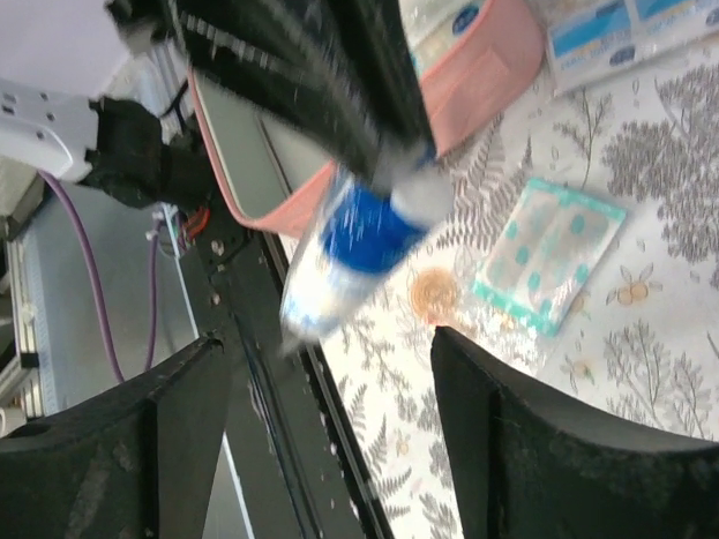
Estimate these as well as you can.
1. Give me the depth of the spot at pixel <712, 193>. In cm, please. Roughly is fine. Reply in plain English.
It's roughly 29 centimetres from the lens.
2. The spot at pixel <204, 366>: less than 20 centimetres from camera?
yes
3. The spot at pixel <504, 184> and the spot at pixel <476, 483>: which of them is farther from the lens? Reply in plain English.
That would be the spot at pixel <504, 184>.
